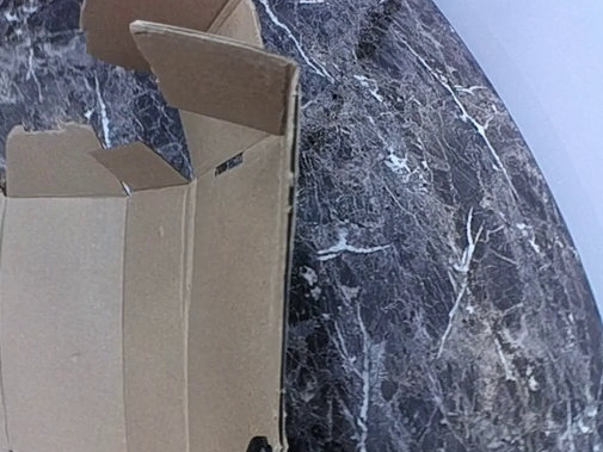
Of the point at 29,421 and the point at 412,175, the one farther from the camera is the point at 412,175.
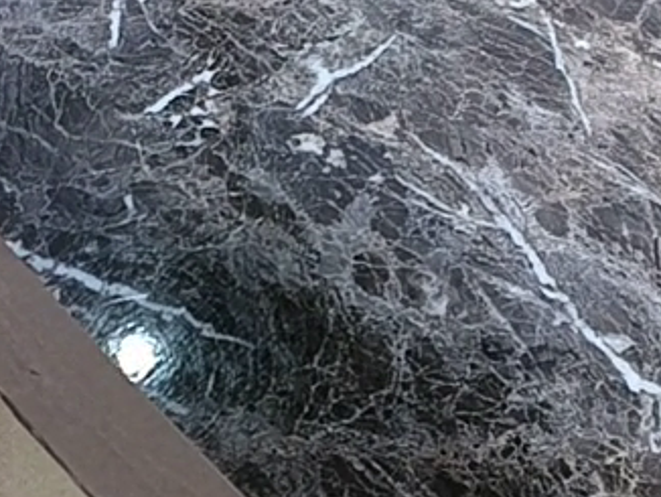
Of the point at 495,467 and the point at 436,280, the one farther from the camera is the point at 436,280.
